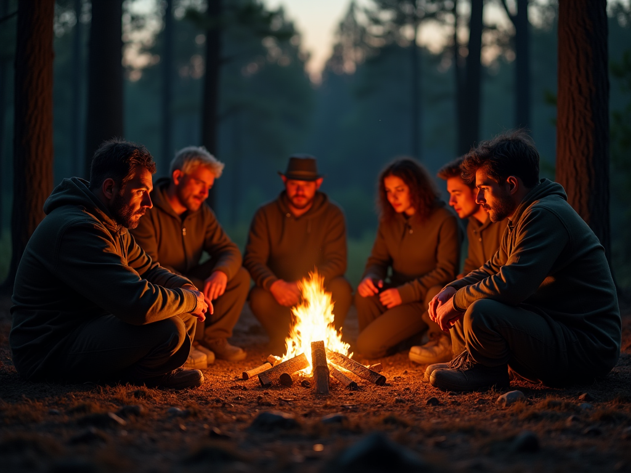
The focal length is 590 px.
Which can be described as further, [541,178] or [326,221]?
[326,221]

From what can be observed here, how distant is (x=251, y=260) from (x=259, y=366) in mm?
1703

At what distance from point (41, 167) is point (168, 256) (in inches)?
119

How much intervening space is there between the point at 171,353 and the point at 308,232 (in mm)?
2742

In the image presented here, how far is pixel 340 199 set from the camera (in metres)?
35.7

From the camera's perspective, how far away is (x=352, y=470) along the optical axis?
7.76ft

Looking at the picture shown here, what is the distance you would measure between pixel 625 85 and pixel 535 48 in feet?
92.1

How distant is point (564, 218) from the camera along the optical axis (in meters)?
3.92

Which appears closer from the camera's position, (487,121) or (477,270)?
(477,270)

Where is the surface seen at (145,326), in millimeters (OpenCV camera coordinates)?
(-1150, 609, 4008)

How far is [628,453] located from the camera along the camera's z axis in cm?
264

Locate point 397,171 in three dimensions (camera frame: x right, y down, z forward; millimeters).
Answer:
(816, -645, 5891)

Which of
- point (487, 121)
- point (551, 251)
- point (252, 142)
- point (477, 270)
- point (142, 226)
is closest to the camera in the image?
point (551, 251)

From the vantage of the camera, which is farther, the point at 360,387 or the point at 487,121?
the point at 487,121

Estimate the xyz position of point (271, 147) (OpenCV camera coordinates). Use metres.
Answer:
(-2.62, -5.30, 35.31)

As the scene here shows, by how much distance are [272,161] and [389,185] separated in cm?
3627

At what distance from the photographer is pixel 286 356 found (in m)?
5.08

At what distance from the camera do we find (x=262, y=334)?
7.17 metres

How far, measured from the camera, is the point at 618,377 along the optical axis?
4.46 meters

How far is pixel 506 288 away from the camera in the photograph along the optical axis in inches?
151

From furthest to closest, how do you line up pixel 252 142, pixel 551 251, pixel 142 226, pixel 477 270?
pixel 252 142
pixel 142 226
pixel 477 270
pixel 551 251

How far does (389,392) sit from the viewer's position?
431 centimetres

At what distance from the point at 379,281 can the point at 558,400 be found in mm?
2518
